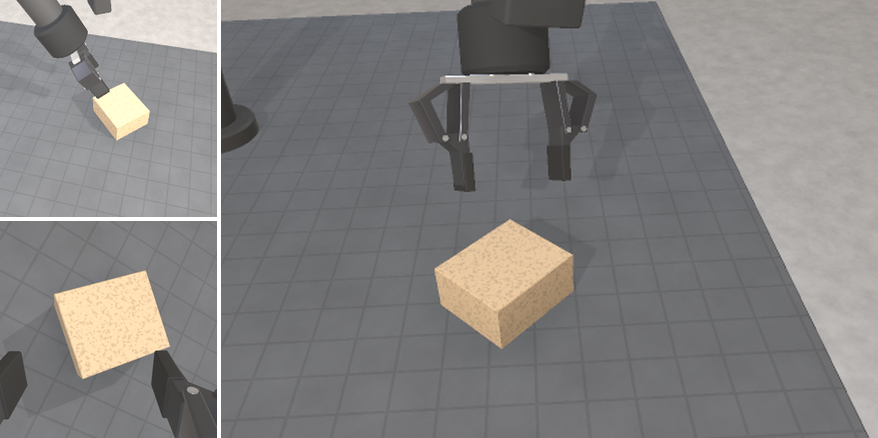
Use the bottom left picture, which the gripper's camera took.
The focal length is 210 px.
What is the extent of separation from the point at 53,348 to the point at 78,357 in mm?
47

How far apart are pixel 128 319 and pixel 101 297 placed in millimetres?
30

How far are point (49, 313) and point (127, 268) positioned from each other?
3.81 inches

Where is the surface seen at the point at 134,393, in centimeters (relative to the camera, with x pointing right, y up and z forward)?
(2.8, -6.8, 22.1)

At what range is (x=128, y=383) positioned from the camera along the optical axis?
0.220 m

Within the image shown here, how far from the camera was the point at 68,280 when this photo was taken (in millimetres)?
217

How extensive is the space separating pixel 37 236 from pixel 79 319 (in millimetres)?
102

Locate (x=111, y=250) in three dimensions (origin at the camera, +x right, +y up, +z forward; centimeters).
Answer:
(0.3, 8.3, 23.2)

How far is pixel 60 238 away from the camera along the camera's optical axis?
8.64 inches

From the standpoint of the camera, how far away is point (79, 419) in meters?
0.204

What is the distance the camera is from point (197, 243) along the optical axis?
0.261 meters

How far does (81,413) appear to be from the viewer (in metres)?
0.205

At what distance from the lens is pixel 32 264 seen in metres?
0.209

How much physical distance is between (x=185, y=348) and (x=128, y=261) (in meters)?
0.116

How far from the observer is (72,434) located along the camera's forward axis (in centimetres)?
20.0

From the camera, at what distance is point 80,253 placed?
0.223 metres

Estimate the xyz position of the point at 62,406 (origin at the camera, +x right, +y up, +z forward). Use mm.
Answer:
(-45, -75, 201)
